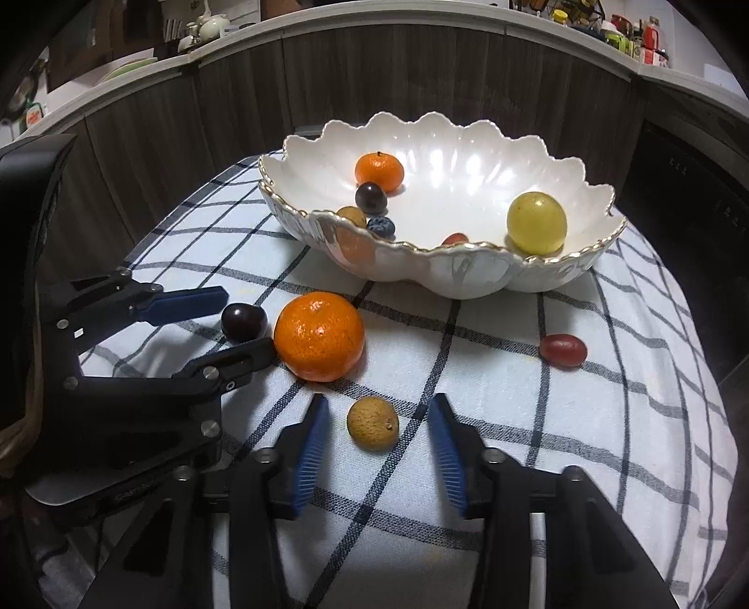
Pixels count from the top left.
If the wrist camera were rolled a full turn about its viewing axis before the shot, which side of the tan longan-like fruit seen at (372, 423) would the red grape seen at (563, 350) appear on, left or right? Right
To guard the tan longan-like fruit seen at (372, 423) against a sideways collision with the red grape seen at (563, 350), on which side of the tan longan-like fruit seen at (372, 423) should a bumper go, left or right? Right
